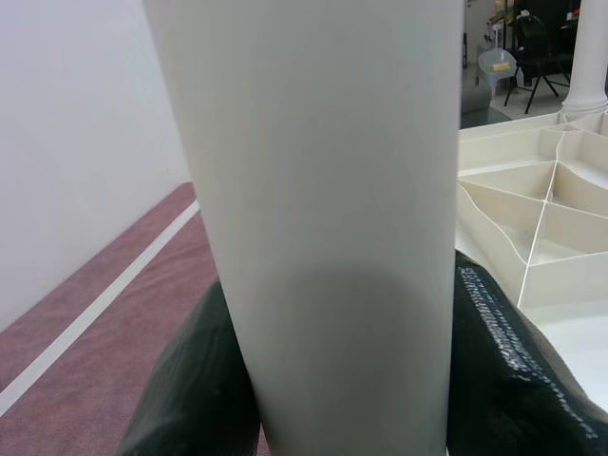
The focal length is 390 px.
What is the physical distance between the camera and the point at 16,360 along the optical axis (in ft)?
1.15

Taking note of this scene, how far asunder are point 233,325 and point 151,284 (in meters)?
0.39

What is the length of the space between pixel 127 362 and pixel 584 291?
1.149 feet

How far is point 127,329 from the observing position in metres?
0.35

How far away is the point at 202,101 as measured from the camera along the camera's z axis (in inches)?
2.29

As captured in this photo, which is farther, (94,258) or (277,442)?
(94,258)

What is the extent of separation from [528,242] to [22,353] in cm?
47.1

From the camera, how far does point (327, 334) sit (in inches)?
2.12

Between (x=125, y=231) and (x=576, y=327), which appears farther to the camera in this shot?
(x=125, y=231)

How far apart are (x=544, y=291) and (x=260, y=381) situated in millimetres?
278

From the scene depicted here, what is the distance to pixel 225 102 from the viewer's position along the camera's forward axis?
0.06m

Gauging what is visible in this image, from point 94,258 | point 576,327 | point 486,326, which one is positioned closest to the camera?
point 486,326

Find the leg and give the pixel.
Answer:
[323,219]

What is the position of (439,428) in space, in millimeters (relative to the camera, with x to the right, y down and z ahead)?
(21, 33, 63)

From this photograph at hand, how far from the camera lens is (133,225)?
1.900 ft

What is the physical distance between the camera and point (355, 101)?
0.06m

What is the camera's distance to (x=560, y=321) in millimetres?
257

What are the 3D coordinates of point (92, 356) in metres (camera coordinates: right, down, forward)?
(-0.184, 0.111, 0.330)
